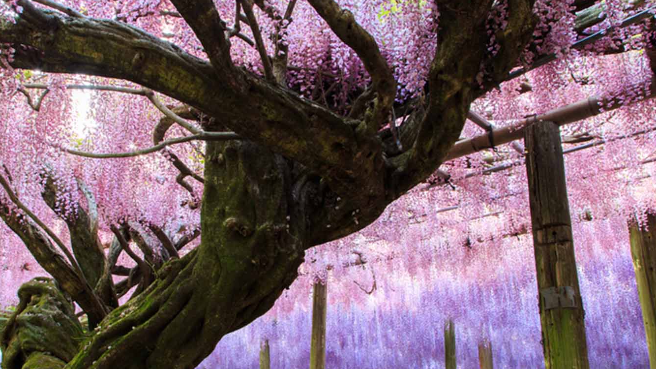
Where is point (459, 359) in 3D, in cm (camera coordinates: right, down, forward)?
(296, 397, 1443)

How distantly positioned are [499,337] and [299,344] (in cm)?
405

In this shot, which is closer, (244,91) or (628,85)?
(244,91)

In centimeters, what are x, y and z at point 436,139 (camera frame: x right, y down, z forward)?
(44, -18, 253)

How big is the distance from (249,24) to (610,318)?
31.4ft

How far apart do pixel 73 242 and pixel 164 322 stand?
6.36 ft

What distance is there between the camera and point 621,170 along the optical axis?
545cm

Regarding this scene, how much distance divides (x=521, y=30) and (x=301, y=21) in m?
1.24

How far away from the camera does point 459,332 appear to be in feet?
39.1

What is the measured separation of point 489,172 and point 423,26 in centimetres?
275

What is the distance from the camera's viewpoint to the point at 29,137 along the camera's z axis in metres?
3.68

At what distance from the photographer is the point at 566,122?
12.0 ft

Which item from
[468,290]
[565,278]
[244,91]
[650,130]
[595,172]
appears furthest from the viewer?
[468,290]

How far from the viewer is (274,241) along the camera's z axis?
2464 mm

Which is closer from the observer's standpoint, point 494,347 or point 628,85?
point 628,85

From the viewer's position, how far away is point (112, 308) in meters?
3.98

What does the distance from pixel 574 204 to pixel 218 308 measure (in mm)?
4461

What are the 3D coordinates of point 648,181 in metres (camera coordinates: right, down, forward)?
(2.71, -0.03, 5.44)

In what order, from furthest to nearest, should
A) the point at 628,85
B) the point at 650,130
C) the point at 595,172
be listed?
1. the point at 595,172
2. the point at 650,130
3. the point at 628,85

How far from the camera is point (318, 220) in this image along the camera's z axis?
280 centimetres

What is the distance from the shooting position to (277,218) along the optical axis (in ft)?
8.40

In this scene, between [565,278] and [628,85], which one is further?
[628,85]

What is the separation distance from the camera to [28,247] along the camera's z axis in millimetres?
3560
